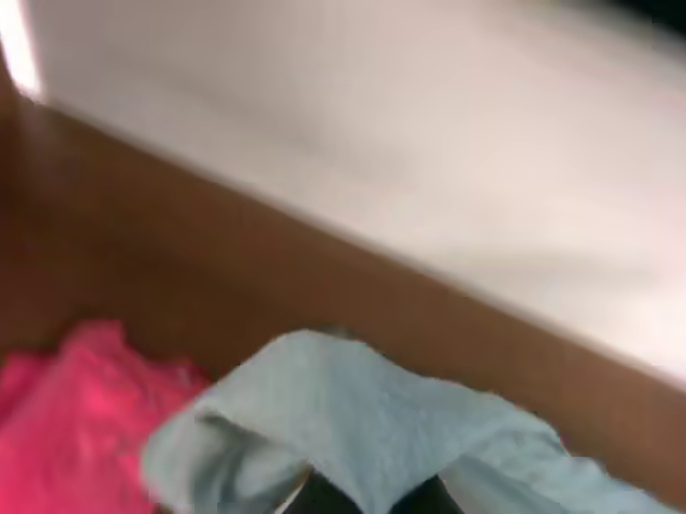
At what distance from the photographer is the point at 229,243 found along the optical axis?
2.056ft

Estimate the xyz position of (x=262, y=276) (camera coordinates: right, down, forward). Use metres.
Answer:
(-0.102, 0.025, 0.608)

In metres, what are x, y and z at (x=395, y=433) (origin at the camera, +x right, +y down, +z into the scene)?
(0.009, 0.029, 0.076)

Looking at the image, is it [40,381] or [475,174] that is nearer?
[40,381]

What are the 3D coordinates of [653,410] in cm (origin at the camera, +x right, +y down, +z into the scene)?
(45.5, 22.5, 64.1)

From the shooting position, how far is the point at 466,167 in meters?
0.56

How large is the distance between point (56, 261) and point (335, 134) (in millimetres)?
354

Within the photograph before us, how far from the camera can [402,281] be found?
664 millimetres

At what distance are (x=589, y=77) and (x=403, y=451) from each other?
0.49m

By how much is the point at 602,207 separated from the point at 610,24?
0.21 metres

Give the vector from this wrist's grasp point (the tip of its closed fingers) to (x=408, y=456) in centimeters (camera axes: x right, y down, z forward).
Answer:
(0.3, -0.5, -2.7)

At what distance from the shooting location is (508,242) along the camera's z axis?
0.62m

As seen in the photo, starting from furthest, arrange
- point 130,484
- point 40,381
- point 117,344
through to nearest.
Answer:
point 117,344 > point 40,381 > point 130,484

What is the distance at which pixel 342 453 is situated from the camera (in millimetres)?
69

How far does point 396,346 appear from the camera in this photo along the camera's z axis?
0.60 metres

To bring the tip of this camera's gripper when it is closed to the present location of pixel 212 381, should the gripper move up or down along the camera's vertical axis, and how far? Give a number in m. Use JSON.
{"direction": "down", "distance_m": 0.100}

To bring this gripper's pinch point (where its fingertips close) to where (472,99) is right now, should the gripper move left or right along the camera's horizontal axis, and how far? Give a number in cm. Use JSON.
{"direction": "right", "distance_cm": 13.6}

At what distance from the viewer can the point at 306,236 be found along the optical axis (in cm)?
67.0

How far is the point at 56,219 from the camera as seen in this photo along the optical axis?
0.58 metres

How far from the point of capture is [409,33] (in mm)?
477

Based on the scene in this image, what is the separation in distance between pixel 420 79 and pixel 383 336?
1.032ft

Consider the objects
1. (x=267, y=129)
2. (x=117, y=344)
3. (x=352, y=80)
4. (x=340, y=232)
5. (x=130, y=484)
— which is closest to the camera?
(x=130, y=484)

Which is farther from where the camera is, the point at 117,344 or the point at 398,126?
the point at 398,126

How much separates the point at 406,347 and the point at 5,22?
0.66m

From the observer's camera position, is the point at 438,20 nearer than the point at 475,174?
Yes

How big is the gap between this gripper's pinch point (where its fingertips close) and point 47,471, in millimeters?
409

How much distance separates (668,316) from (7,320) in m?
0.81
